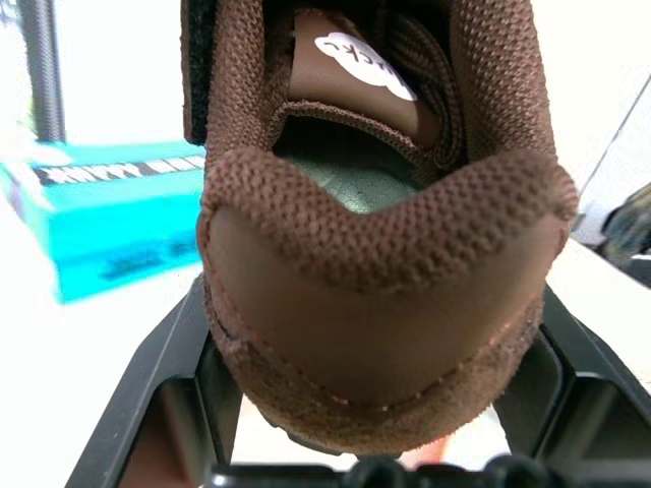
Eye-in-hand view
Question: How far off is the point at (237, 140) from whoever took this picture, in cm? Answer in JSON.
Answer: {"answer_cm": 6.8}

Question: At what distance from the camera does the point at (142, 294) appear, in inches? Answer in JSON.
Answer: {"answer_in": 14.4}

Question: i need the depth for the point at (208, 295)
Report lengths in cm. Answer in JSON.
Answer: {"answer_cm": 6.8}

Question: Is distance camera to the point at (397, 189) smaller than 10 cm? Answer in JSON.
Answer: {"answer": true}

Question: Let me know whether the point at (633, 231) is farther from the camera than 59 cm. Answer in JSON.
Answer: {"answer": true}

